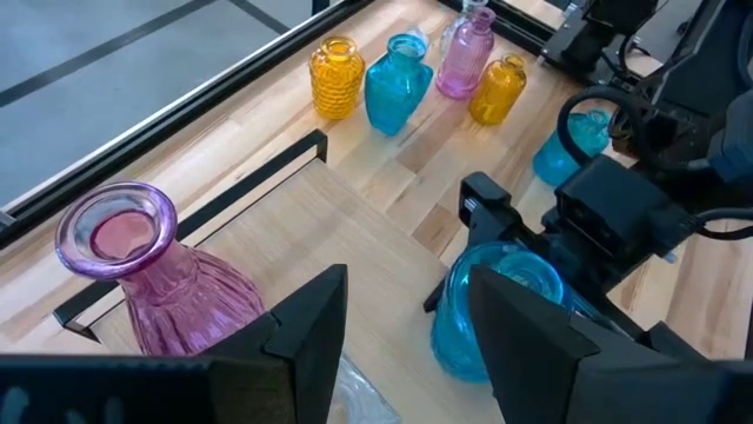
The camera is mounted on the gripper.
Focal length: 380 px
Suppose the tall pink vase at (461, 68) is pushed on its left side, camera view. Does it slide toward the amber-yellow vase at (335, 64)?
no
If the gripper were directly over the amber-yellow vase at (335, 64) but should be over the tall pink vase at (461, 68), which way should it shift to correct the error, left or right?
right
